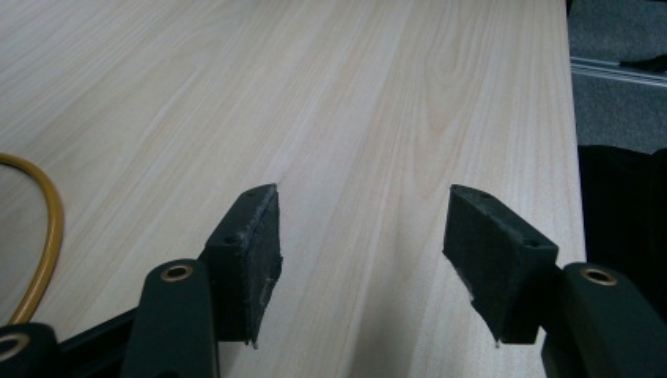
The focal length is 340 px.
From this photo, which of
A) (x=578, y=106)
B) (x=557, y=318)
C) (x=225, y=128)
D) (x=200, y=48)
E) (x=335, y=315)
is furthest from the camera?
(x=578, y=106)

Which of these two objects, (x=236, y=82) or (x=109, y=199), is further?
(x=236, y=82)

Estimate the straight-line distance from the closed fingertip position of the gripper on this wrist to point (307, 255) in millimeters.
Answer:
47

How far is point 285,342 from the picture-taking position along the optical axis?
130 millimetres

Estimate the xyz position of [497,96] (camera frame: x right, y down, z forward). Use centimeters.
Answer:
(9.5, -5.4, 19.8)

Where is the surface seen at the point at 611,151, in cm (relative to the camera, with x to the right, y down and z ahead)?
(22.8, -3.1, 27.8)

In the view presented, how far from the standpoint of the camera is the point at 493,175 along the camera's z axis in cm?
16.7

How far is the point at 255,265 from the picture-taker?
0.254ft

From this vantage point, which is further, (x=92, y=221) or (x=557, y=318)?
(x=92, y=221)

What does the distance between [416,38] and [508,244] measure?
7.82 inches

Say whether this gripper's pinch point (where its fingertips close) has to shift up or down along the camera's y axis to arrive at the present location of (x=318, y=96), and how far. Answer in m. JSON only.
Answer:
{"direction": "up", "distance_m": 0.063}

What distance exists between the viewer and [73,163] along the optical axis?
0.187 meters

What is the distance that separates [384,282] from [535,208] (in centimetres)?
7.9

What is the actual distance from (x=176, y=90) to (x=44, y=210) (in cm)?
9.8

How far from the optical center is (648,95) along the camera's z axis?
1152 mm

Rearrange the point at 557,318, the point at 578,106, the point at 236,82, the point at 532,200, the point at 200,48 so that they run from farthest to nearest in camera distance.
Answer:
the point at 578,106
the point at 200,48
the point at 236,82
the point at 532,200
the point at 557,318

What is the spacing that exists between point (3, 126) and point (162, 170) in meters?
0.116

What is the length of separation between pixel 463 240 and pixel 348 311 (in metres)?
0.063

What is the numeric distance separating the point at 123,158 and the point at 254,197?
0.134 metres

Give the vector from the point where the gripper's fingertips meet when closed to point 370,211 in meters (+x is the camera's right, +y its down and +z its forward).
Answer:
(0.008, 0.003, 0.046)

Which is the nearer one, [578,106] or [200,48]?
[200,48]

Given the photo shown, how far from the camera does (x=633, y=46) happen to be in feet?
4.305

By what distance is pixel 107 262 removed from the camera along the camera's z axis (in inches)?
6.00

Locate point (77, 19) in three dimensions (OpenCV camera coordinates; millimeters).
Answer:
(-205, -136, 272)

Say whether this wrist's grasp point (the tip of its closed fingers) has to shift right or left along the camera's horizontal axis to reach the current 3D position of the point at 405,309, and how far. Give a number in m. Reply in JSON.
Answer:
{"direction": "right", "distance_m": 0.019}

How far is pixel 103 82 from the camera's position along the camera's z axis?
0.225 meters

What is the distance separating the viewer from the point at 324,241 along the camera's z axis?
153mm
